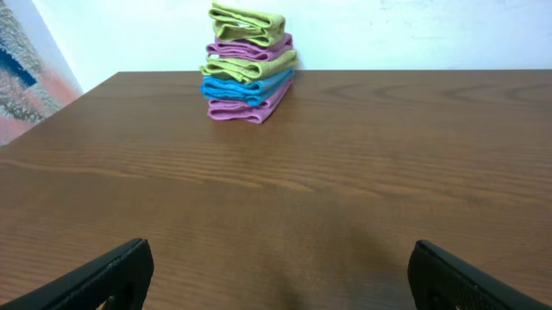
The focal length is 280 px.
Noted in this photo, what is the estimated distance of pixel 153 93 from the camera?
0.581 meters

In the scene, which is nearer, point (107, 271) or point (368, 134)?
point (107, 271)

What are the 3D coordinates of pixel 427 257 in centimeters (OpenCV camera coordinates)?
(4.5, 3.1, 8.4)

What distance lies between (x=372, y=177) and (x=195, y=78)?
457mm

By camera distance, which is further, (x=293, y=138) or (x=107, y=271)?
(x=293, y=138)

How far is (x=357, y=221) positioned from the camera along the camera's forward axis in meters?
0.288

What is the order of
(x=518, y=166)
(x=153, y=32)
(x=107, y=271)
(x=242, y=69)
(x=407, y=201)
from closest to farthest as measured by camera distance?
1. (x=107, y=271)
2. (x=407, y=201)
3. (x=518, y=166)
4. (x=242, y=69)
5. (x=153, y=32)

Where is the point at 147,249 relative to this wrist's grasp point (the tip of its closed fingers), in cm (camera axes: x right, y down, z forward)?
(-4.4, -0.1, 0.0)

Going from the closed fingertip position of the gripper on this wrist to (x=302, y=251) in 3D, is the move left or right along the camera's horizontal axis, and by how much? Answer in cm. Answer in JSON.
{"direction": "right", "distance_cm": 2.4}

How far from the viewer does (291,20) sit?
57.6cm

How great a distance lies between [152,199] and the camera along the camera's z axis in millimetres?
338

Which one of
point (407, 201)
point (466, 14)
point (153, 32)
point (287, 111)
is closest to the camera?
point (407, 201)

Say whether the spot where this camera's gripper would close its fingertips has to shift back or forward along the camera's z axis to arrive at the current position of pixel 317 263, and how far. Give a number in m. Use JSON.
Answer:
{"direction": "forward", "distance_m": 0.161}

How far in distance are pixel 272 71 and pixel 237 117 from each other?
0.093 metres

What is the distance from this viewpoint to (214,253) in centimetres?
27.3

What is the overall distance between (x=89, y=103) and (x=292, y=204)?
0.507 metres

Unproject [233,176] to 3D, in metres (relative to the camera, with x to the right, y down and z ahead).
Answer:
(-0.057, 0.027, 0.358)

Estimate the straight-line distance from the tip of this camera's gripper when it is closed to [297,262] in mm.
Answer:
177

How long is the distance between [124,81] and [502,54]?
31.30 inches

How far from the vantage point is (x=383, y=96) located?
0.486 m

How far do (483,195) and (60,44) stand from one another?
0.953 meters

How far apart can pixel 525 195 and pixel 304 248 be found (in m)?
0.245

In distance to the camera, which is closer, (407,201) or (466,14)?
(407,201)

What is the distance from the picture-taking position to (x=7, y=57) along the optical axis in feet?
2.179

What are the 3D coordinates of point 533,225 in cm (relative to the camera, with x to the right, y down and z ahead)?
(24.6, 6.7, 26.8)

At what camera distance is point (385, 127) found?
41.5 cm

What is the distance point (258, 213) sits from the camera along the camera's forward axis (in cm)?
30.7
